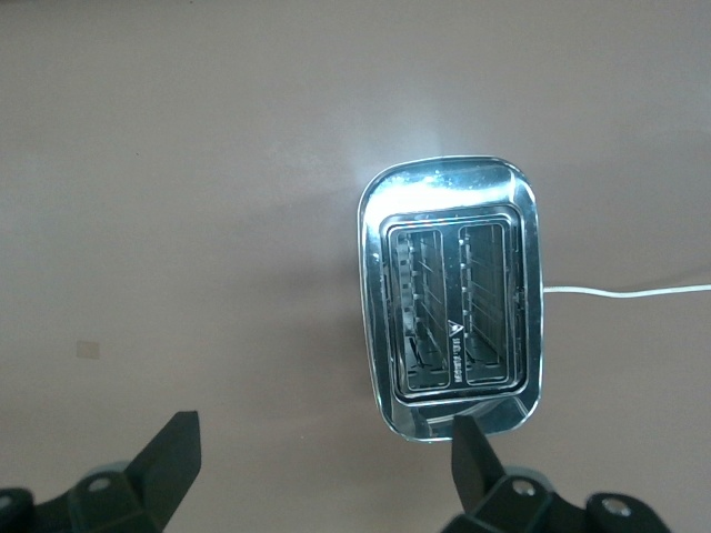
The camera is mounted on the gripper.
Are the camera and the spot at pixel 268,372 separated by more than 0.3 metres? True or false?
True

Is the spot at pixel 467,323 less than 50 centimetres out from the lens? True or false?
True

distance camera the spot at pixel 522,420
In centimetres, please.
38.3

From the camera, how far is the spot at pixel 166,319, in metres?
0.553

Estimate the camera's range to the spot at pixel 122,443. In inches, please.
22.6

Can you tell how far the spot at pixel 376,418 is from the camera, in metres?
0.575

